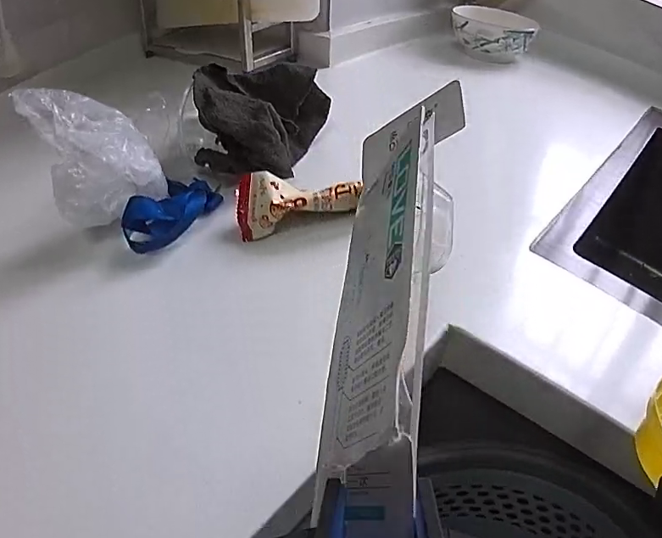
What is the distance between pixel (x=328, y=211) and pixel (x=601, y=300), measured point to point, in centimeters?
Best guess: 19.2 cm.
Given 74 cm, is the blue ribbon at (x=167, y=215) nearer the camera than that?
Yep
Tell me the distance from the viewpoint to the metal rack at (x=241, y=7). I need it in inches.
Estimated at 19.8 in.
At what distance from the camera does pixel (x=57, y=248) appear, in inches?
Maybe 13.4 in.
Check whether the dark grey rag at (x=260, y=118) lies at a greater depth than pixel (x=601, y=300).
Yep
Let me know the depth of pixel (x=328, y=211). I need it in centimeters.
Looks like 36.0 cm.
